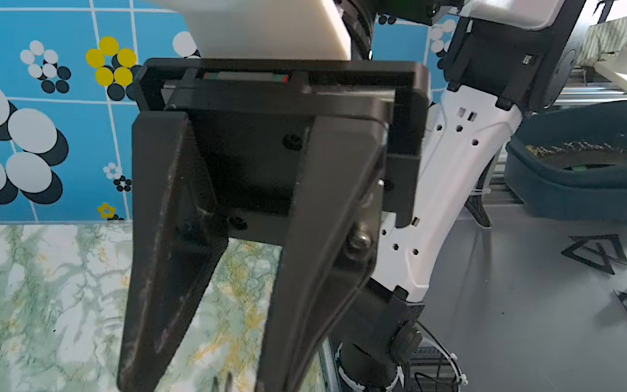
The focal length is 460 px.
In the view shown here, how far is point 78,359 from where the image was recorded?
52.9 centimetres

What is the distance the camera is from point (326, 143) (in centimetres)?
13.9

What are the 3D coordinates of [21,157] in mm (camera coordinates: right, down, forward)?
(-484, -61, 681)

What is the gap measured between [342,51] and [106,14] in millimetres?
561

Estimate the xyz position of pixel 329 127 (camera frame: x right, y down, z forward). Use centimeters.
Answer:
(0.4, -1.9, 14.1)

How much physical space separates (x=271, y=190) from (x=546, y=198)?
2.447ft

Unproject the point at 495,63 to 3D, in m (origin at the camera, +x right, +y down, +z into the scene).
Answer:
(0.143, -0.103, 0.418)

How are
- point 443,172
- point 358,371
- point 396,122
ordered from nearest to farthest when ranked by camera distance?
point 396,122, point 443,172, point 358,371

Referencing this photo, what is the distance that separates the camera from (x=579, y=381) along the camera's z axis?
0.622 m

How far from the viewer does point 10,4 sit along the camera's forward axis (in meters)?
0.549

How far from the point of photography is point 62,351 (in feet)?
1.750

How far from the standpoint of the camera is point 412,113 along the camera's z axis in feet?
0.503

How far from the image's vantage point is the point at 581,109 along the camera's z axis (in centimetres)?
89.6

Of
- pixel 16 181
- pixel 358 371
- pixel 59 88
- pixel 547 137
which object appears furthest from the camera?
pixel 547 137

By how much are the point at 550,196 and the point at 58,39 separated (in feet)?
2.556

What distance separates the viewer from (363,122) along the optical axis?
0.140 meters

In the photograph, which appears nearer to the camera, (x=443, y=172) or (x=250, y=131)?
(x=250, y=131)

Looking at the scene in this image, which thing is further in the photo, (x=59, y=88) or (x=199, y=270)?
(x=59, y=88)

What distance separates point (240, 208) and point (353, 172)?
53 millimetres

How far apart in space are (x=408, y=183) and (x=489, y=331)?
551mm

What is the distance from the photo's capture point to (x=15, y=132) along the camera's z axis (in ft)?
2.147

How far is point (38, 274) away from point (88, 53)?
0.314 meters
